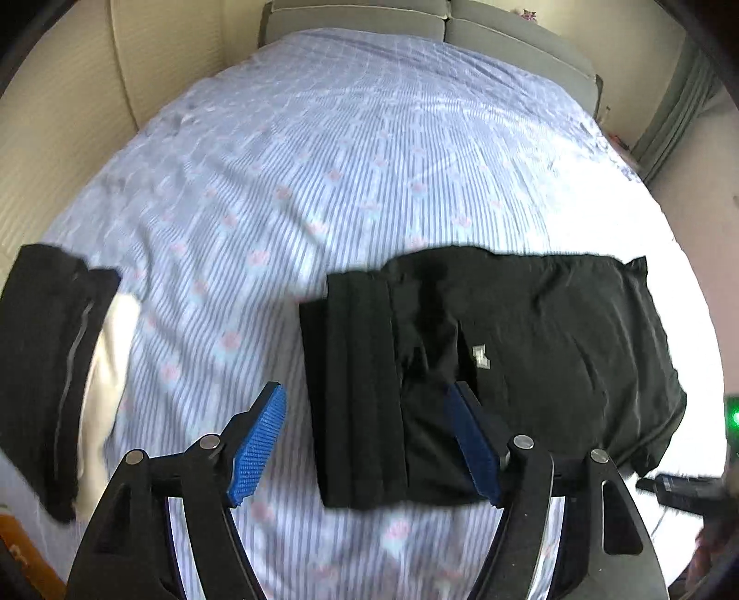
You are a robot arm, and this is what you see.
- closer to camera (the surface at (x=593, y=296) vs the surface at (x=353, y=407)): The surface at (x=353, y=407)
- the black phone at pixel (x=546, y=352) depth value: Not in frame
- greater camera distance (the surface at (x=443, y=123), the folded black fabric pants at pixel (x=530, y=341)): The surface at (x=443, y=123)
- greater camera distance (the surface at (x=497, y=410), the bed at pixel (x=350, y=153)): The bed at pixel (x=350, y=153)
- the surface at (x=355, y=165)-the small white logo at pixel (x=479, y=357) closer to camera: The small white logo at pixel (x=479, y=357)
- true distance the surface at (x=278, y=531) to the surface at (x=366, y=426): 118 mm
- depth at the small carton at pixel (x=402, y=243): Not in this picture
